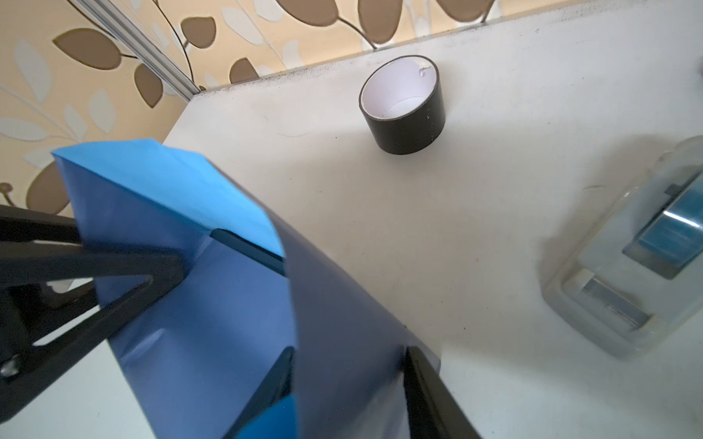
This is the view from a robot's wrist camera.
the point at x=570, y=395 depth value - 16 centimetres
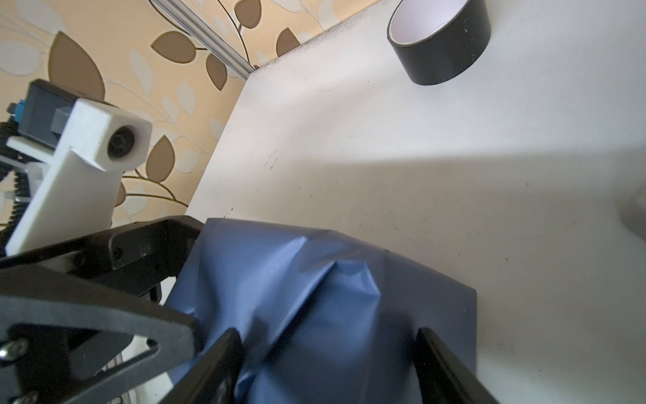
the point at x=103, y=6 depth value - 54 centimetres
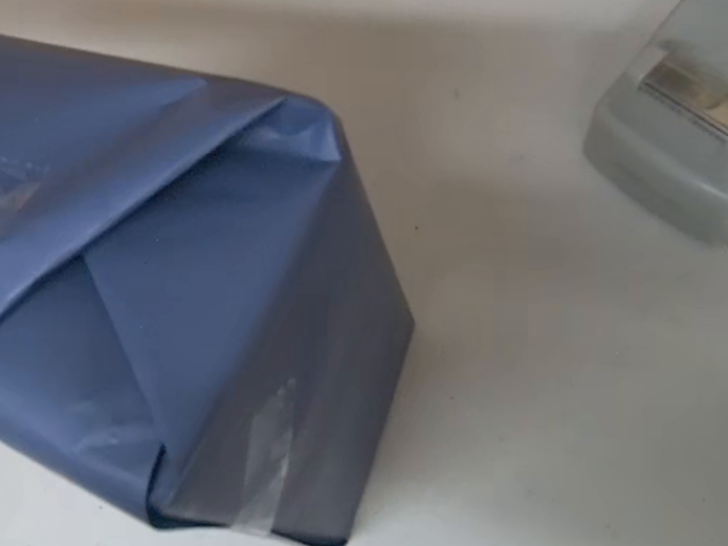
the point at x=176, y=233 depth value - 12 centimetres
